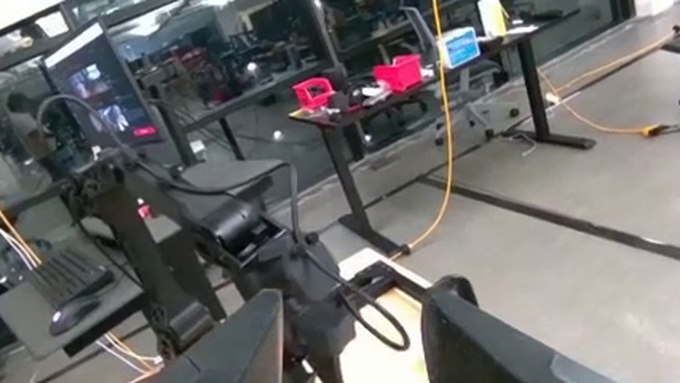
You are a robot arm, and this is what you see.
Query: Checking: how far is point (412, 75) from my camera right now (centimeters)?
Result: 270.2 cm from the camera.
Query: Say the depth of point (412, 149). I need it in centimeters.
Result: Close to 427.2 cm.
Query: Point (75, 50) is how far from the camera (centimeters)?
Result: It's about 135.7 cm away.
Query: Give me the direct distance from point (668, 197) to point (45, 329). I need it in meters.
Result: It comes to 2.584 m.
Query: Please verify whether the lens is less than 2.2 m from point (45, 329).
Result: Yes
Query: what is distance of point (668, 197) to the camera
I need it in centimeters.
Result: 247.2 cm.
